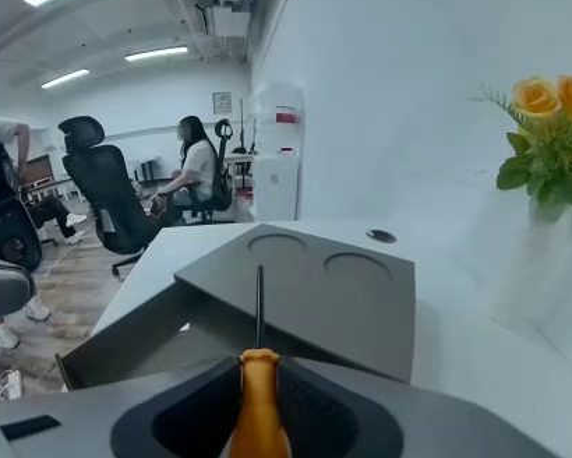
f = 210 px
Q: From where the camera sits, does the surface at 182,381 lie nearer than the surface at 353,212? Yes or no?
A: Yes
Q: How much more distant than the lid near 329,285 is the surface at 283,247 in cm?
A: ~6.9 cm
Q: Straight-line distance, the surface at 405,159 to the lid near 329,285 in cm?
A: ~46.3 cm
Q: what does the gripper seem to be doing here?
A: putting a screwdriver into a grey box
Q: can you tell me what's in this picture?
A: a gripper holds an orange-handled screwdriver over a partly open grey box on a white table, with flowers to the right and people and office chairs in the background.
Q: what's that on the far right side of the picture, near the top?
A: yellow-orange flowers with green leaves
